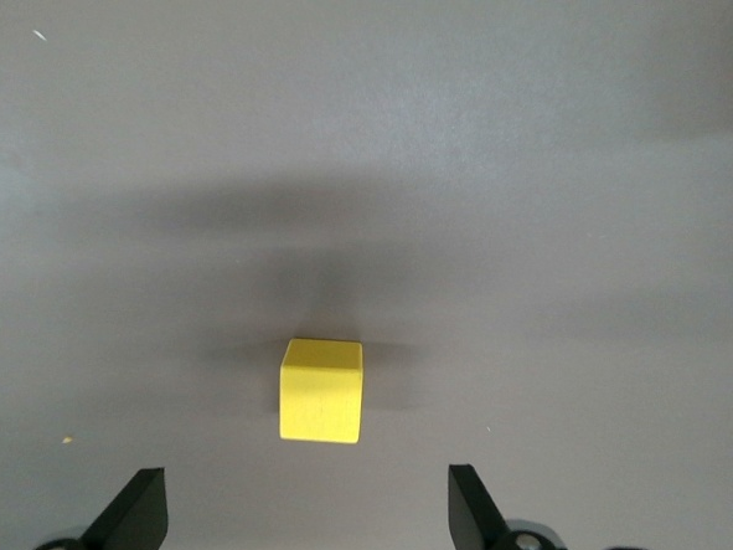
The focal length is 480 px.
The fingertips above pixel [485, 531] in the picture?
Yes.
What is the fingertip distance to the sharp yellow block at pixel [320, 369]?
The sharp yellow block at pixel [320, 369] is 4.8 in away.
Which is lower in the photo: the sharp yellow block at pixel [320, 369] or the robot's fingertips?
The robot's fingertips are lower in the photo.
